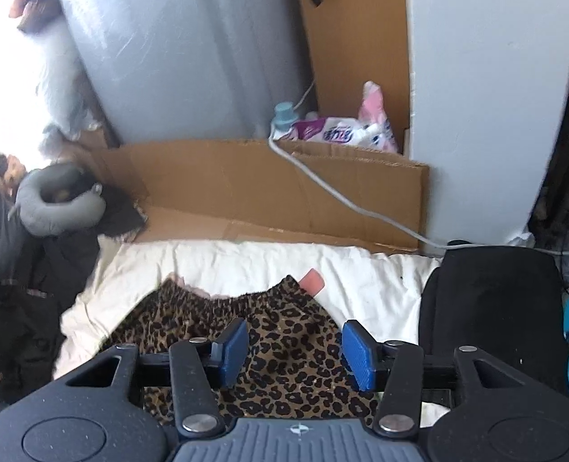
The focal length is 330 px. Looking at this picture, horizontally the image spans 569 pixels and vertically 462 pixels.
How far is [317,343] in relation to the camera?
52.4 centimetres

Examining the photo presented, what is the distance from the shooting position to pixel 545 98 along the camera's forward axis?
0.320 meters

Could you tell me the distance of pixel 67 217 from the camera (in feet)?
2.380

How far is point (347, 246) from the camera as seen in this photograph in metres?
0.668

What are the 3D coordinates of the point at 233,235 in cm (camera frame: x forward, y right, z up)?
(76.5, -11.8, -1.0)

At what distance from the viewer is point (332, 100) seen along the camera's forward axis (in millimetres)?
775

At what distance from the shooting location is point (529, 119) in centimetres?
35.5

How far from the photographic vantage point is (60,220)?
28.00 inches

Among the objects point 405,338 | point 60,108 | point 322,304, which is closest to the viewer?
point 405,338

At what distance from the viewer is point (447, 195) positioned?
51.1cm

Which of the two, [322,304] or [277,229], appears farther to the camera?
[277,229]

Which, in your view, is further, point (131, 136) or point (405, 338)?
point (131, 136)

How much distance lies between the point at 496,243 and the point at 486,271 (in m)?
0.089

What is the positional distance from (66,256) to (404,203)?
0.768 m

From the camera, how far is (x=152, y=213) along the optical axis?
0.901 meters

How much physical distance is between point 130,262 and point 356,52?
71.2 centimetres

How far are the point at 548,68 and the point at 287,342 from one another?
56.1 centimetres

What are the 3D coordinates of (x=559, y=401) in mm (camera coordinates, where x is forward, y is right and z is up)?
(46, 59, -36)

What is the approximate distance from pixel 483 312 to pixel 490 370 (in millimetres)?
463

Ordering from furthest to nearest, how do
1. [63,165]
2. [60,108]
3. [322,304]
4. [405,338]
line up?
[63,165], [60,108], [322,304], [405,338]

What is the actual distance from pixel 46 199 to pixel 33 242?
0.135 metres

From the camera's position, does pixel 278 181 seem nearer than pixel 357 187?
No

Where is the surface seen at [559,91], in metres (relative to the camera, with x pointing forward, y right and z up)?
(0.303, 0.361, 0.193)
